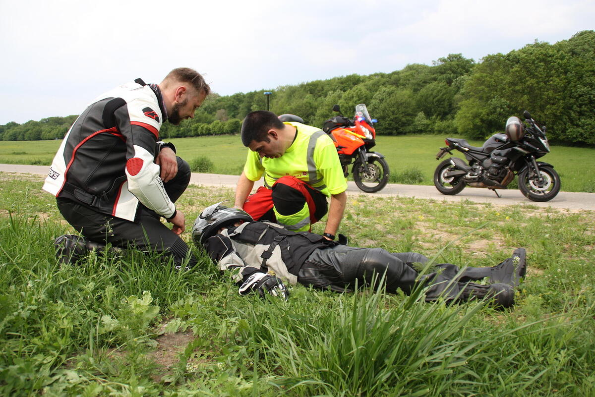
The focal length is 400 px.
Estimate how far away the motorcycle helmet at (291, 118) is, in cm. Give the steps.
Opposite edges: (278, 117), (303, 119)
Actual size ≈ 29.9 cm
Size in pixels = √((303 − 278)² + (119 − 117)²) = 25 px
Distance = focal length × actual size / size in pixels = 400 × 29.9 / 25 = 478.4 cm
